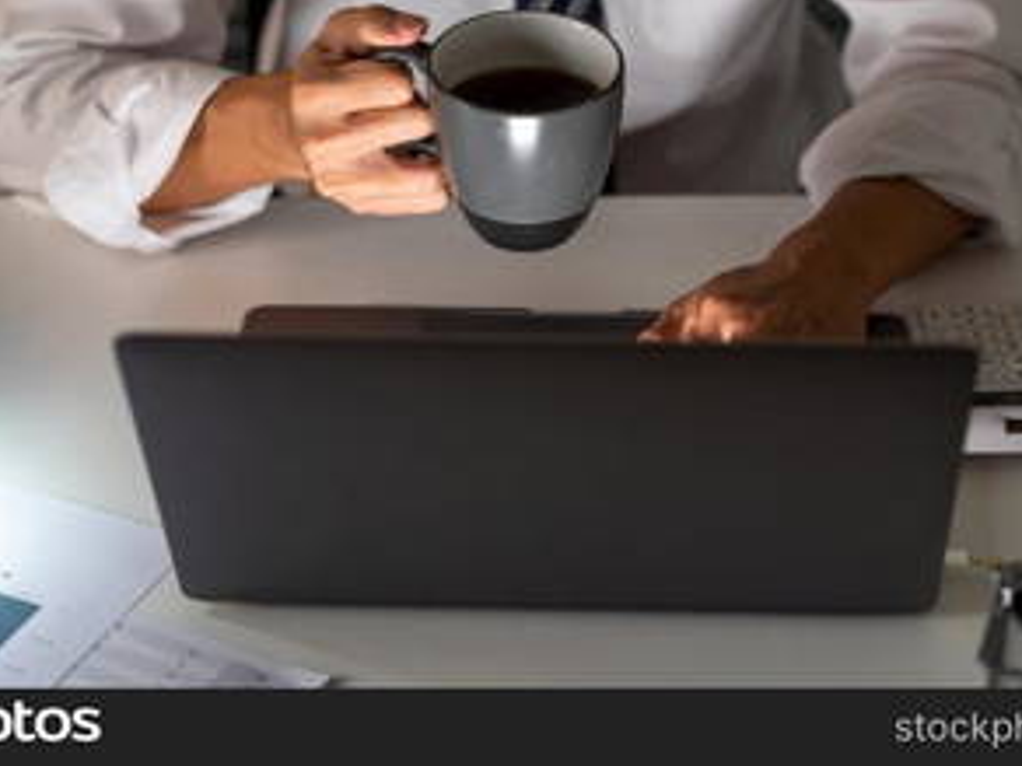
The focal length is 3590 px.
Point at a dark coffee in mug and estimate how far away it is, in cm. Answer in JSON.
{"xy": [523, 120], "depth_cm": 153.9}
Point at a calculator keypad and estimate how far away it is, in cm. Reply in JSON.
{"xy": [1020, 341], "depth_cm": 167.2}
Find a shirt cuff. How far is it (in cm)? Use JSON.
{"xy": [946, 152], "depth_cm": 179.6}
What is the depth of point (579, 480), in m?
1.472
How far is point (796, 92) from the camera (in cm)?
214.2
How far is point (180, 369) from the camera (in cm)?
144.9
